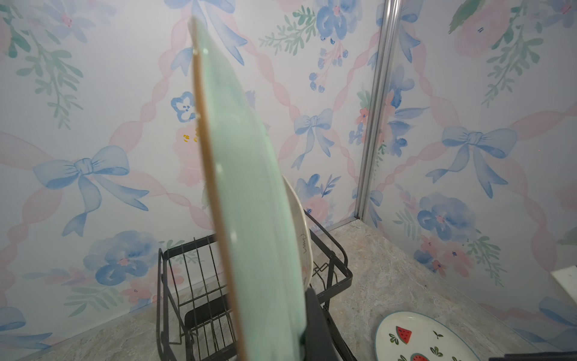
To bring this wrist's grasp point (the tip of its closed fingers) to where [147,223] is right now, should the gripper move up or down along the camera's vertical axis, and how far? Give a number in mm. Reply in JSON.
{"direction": "down", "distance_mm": 35}

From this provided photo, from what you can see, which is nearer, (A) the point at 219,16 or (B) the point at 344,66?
(A) the point at 219,16

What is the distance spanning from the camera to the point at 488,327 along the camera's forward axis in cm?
47.4

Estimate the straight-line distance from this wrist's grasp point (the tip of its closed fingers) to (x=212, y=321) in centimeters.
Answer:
49.6

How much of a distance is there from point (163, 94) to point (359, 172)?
68.5 centimetres

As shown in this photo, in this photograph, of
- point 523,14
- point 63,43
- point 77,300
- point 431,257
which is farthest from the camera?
point 431,257

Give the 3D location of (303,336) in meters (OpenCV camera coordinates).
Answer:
(0.006, 0.045, 0.065)

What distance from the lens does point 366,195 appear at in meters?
0.83

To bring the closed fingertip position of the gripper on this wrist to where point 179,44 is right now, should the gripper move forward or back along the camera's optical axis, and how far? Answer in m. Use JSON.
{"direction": "forward", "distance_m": 0.315}

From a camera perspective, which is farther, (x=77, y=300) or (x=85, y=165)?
(x=77, y=300)

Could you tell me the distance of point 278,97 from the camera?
54.4 centimetres

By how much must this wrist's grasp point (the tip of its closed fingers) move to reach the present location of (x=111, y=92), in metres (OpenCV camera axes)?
(-0.328, -0.217, 0.291)

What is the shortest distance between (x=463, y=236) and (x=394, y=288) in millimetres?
237

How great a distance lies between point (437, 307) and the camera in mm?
519

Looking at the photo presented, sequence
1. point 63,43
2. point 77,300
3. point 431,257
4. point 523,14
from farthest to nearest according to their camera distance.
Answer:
point 431,257
point 77,300
point 523,14
point 63,43

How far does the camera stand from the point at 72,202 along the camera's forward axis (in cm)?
41.3

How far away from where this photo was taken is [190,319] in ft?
1.47

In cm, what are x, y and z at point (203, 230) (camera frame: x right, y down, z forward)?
(-22.8, 12.0, 57.5)

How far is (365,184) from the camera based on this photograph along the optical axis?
2.659 ft

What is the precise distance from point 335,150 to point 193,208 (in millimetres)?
481

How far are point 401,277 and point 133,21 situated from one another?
85.0 cm

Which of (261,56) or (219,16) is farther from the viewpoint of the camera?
(261,56)

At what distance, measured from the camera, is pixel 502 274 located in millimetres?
507

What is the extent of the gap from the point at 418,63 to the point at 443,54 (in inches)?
2.43

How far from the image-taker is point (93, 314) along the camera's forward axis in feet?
1.66

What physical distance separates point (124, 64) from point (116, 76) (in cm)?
2.6

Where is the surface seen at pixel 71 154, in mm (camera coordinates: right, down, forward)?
(-408, -56, 388)
